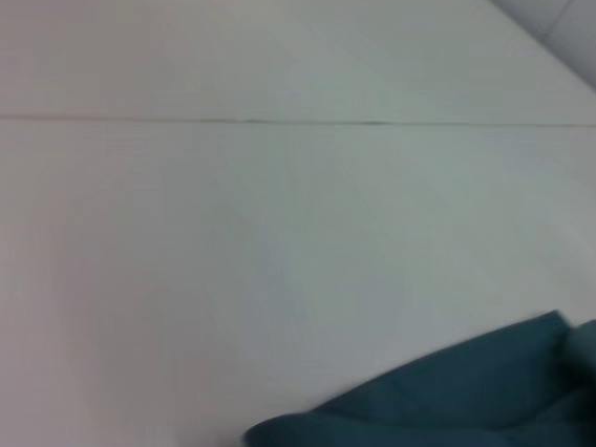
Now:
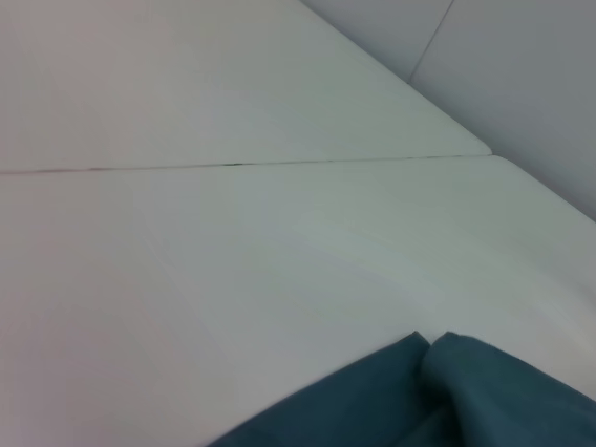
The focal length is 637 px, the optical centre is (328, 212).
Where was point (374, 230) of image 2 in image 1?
[510, 200]
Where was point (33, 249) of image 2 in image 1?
[205, 195]
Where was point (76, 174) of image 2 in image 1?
[236, 125]
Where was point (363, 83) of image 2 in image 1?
[497, 42]
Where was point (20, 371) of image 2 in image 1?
[202, 310]
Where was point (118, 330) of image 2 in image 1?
[281, 279]
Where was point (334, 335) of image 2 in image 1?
[474, 304]
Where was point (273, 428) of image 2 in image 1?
[422, 389]
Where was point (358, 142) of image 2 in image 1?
[492, 105]
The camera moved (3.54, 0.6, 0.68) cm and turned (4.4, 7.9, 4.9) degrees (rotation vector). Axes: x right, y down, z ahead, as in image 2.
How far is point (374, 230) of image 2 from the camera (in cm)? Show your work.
Match in image 1: (510, 200)
Lens distortion: small
With the camera's turn undone = (510, 200) rotated by (-4.4, -7.9, -4.9) degrees = (419, 237)
Parallax in x = 419 − 374 = 45 px
Pixels from centre = 419 − 328 = 91 px
Depth = (focal length × move right − pixels from centre × move ahead) / parallax = (637 × 3.54 − 91 × 0.68) / 45 = (2254.98 − 61.88) / 45 = 2193.1 / 45 = 48.7 cm
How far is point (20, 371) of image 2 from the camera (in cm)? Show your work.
Match in image 1: (202, 310)
Lens distortion: small
With the camera's turn undone = (202, 310) rotated by (-4.4, -7.9, -4.9) degrees = (116, 380)
Parallax in x = 116 − 20 = 96 px
Pixels from centre = 116 − 328 = -212 px
Depth = (focal length × move right − pixels from centre × move ahead) / parallax = (637 × 3.54 − (-212) × 0.68) / 96 = (2254.98 − (-144.16)) / 96 = 2399.14 / 96 = 25.0 cm
